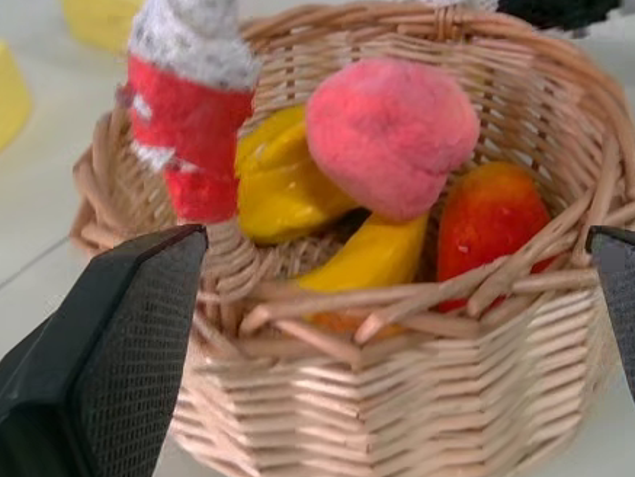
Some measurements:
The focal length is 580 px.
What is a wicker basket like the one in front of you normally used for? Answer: It is normally used for holding or carrying things such as fruit.
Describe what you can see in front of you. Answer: A woven wicker basket sits on a pale surface, holding colourful fruit-like objects, including yellow ones, a fuzzy pink one and a red-orange one. A red and white textured object is at the upper left of the basket, and my dark gripper fingers show at the left and right edges. Some yellow shapes are partly visible in the upper left corner.
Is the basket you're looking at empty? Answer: No, it has several objects in it.
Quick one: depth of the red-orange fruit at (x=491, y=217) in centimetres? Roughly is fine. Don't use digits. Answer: twenty-two centimetres
